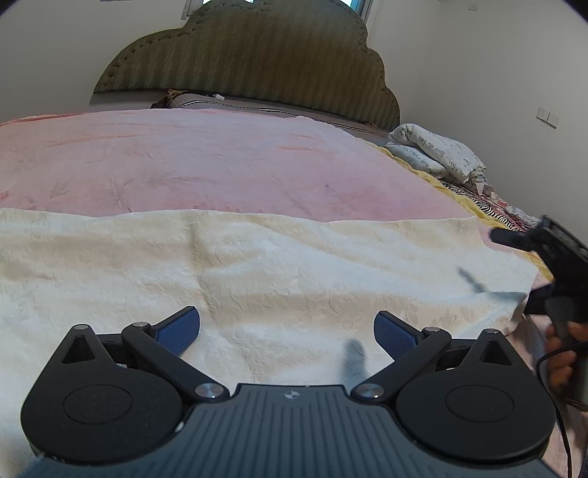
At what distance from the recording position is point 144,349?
0.07 metres

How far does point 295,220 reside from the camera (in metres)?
0.22

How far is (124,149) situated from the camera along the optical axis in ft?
1.01

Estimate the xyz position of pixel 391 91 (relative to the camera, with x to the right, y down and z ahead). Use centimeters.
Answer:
(82.8, -124.4, 185.4)

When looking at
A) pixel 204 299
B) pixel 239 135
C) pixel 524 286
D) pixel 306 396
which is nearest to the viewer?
pixel 306 396

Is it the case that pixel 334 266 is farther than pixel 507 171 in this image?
No

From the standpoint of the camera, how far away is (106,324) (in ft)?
0.38

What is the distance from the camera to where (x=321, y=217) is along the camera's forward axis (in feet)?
0.91

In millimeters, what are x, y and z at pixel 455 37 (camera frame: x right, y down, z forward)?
(1365, -1715, 1447)

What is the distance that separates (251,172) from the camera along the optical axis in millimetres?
330

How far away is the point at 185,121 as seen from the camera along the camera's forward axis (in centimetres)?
47.5

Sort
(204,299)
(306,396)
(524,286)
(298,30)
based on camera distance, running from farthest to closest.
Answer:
(298,30), (524,286), (204,299), (306,396)

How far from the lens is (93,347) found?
66 millimetres

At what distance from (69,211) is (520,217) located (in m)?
1.22

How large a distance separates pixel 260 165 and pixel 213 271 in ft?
0.78

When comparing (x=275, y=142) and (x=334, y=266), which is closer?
(x=334, y=266)

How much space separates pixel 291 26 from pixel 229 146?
133.5 cm

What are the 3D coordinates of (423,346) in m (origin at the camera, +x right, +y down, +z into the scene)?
(0.044, 0.033, 0.079)

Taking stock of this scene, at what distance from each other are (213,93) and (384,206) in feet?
4.10

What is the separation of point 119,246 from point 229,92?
1413 millimetres

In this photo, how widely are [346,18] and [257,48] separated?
686 millimetres

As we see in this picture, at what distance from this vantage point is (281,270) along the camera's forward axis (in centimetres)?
17.1

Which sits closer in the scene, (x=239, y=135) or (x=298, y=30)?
(x=239, y=135)
